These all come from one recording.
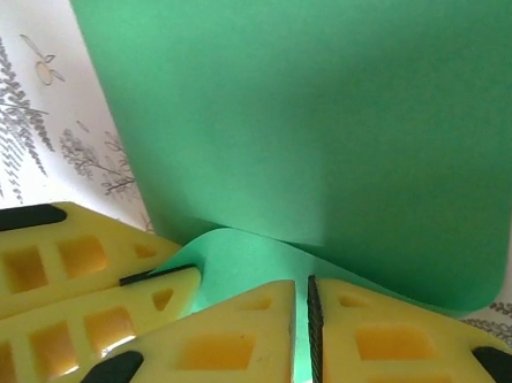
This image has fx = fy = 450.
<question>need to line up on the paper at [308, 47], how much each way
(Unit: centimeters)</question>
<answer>right: 0.0 centimeters and up: 5.1 centimeters</answer>
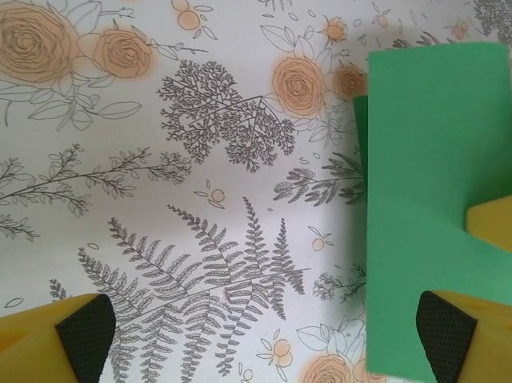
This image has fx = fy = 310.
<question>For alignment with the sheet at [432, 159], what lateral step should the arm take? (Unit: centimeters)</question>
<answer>right: 9.7 centimeters</answer>
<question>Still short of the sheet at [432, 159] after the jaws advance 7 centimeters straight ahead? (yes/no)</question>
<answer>yes</answer>
